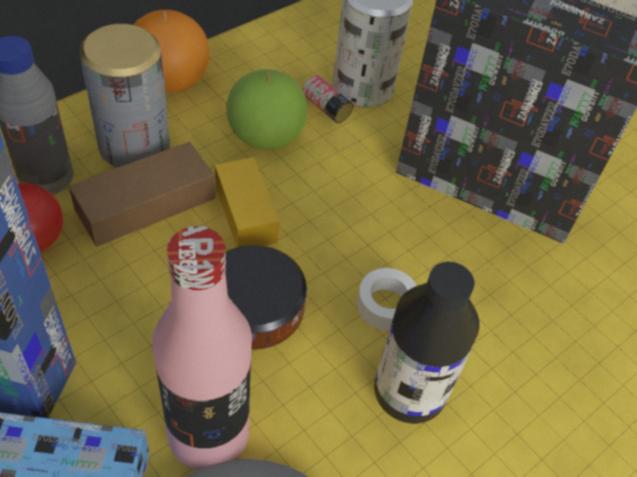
Which is nearest the camera out of the box at (526, 104) and the battery at (328, 98)? The box.
Which is nearest the camera out of the bottle at (427, 344) and the spot at pixel (213, 137)? The bottle at (427, 344).
Which is nearest the camera out of the spot at pixel (458, 446) and the spot at pixel (418, 223)? The spot at pixel (458, 446).
Length of the straight line joining the spot at pixel (155, 117) and the box at (526, 104)? 0.320m.
Which of the two, the spot at pixel (590, 19) or the spot at pixel (155, 117), is further from the camera? The spot at pixel (155, 117).
What's the distance from my viewpoint to the spot at pixel (0, 109)? 0.646m.
